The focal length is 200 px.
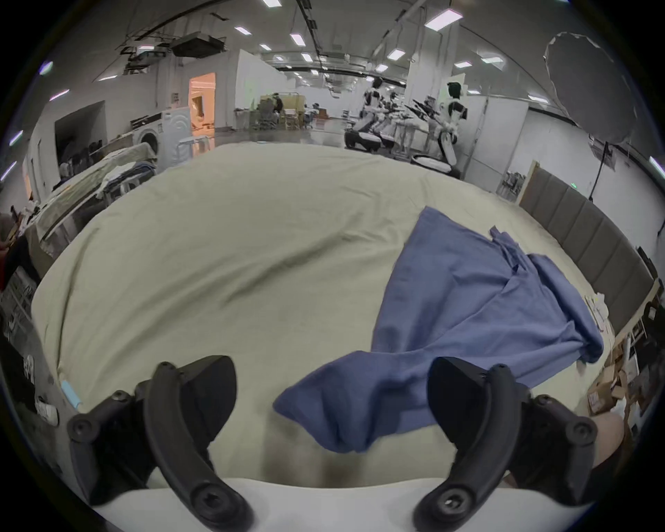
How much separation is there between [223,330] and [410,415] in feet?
0.562

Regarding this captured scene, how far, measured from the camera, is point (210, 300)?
0.170 m

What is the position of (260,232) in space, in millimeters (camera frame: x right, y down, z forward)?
(-102, -48, 262)

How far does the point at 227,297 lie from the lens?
17.6cm

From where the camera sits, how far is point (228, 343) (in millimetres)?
144

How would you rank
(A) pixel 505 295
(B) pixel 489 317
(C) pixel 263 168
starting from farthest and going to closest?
(C) pixel 263 168
(A) pixel 505 295
(B) pixel 489 317

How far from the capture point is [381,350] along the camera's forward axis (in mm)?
156

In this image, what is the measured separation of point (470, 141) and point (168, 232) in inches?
162.11

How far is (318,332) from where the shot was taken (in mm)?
166

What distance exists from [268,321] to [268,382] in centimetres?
5.6

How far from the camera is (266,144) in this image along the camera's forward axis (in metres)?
0.814

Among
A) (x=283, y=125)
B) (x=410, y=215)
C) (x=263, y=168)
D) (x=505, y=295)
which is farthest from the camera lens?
(x=283, y=125)

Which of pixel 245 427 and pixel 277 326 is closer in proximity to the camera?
pixel 245 427

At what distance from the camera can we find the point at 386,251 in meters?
0.264

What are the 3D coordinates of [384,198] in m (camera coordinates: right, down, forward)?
(0.116, -0.155, 0.418)

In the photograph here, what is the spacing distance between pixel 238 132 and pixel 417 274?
7140mm

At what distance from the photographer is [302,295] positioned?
193 mm

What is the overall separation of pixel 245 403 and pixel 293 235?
0.209 meters

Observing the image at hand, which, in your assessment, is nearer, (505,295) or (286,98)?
(505,295)

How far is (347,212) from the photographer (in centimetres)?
33.4

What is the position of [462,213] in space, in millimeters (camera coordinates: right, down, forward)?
(365, -150, 461)

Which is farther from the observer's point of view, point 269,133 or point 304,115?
point 304,115

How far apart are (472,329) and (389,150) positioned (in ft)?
16.255
